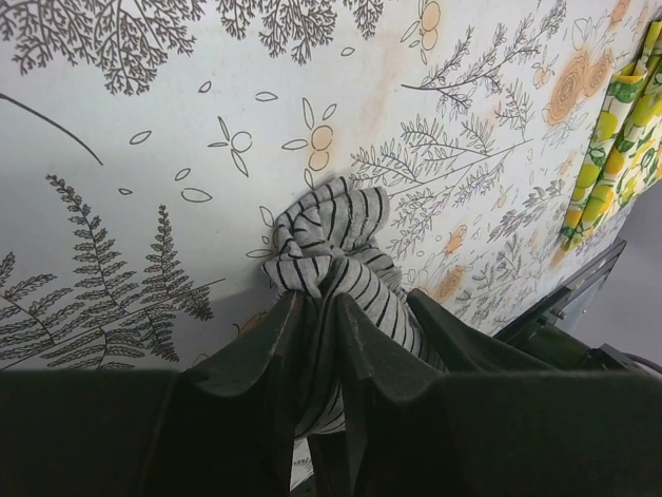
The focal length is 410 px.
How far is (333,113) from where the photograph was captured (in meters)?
0.141

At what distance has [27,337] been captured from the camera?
107 mm

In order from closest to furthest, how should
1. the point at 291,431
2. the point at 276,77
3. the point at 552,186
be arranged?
the point at 291,431, the point at 276,77, the point at 552,186

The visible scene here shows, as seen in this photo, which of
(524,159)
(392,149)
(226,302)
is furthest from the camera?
(524,159)

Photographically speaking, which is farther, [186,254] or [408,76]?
[408,76]

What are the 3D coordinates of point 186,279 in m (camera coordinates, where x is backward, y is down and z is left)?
(-0.133, 0.010, 0.047)

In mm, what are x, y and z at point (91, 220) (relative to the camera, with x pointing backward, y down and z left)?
(-104, -7, 62)

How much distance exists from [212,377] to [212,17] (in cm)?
8.5

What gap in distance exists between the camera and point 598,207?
0.362 meters

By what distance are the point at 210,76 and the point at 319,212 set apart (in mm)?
62

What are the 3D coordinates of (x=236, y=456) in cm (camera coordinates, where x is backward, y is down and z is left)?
(-5.4, 2.7, 1.2)

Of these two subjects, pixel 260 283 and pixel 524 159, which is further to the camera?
pixel 524 159

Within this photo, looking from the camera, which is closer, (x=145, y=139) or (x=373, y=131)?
(x=145, y=139)

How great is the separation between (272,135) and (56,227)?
6.5 centimetres

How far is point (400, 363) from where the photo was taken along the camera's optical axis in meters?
0.083

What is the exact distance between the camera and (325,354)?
0.133m

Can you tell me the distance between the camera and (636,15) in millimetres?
270

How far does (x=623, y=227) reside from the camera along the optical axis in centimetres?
62.7

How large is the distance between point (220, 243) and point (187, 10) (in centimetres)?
6.7

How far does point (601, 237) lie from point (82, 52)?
59.3 centimetres

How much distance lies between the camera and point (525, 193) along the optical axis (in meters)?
0.290

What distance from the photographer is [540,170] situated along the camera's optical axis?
28.8 centimetres

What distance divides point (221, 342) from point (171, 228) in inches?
2.21
